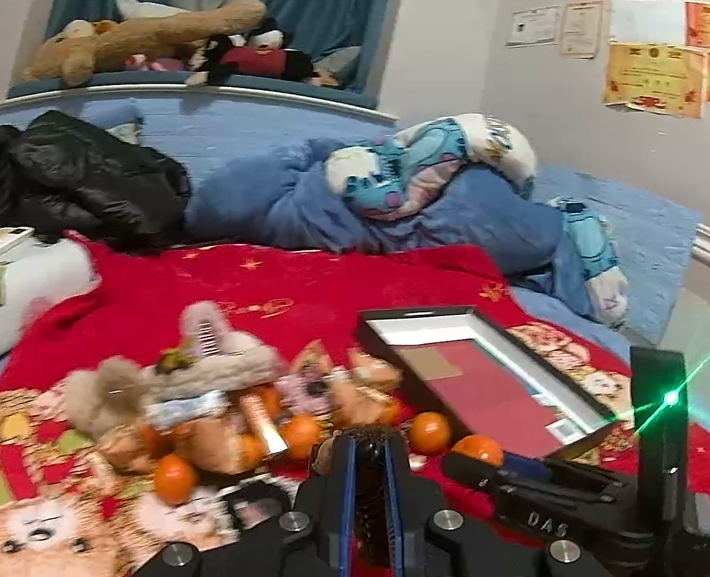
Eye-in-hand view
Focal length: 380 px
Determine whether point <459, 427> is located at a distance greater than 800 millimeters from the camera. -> no
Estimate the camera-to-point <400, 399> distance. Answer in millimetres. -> 418
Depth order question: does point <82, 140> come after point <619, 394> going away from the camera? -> yes
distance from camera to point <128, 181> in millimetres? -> 699
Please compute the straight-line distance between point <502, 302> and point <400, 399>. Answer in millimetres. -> 423
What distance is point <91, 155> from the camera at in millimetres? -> 652
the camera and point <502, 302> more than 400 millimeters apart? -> yes
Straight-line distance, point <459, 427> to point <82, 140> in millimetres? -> 910
